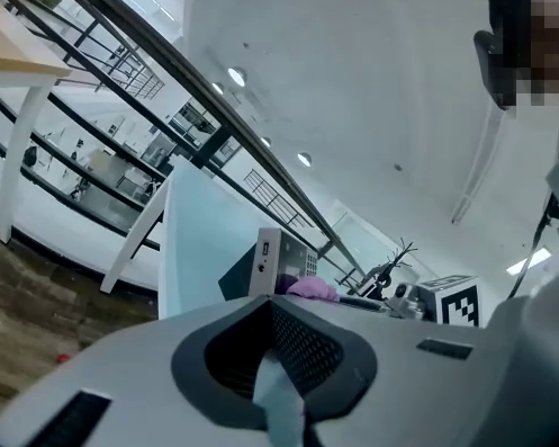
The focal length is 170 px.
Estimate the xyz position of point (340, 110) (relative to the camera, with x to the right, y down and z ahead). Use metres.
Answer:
(1.344, -2.406, 3.137)

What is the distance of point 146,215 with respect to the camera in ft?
1.670

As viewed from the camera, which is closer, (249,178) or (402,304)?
(402,304)

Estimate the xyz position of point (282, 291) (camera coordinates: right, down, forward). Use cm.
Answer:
(0.4, 7.4, 18.2)

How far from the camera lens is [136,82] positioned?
2504 millimetres

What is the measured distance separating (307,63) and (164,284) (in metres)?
4.100

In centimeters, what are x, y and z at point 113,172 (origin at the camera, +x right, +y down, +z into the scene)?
(-488.5, -139.3, 360.2)

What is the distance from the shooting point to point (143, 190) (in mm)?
4596

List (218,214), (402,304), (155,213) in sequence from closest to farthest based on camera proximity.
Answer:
(402,304)
(218,214)
(155,213)

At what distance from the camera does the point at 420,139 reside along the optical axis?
2.351 metres

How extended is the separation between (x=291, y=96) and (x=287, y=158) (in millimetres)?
2950

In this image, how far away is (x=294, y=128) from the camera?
4.796 metres

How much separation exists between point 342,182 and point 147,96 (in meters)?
7.020

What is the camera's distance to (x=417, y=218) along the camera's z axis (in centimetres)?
385.7

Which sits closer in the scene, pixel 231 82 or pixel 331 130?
pixel 331 130

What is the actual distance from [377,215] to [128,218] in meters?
7.003

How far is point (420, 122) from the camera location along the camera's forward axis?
83.29 inches

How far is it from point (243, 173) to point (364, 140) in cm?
460.0

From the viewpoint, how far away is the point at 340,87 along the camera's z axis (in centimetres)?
264.0

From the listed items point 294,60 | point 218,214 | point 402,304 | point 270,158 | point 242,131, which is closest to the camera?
point 402,304

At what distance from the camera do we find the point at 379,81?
2.050m

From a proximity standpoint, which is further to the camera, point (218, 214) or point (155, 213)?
point (155, 213)

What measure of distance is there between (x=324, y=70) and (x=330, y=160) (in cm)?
262.1
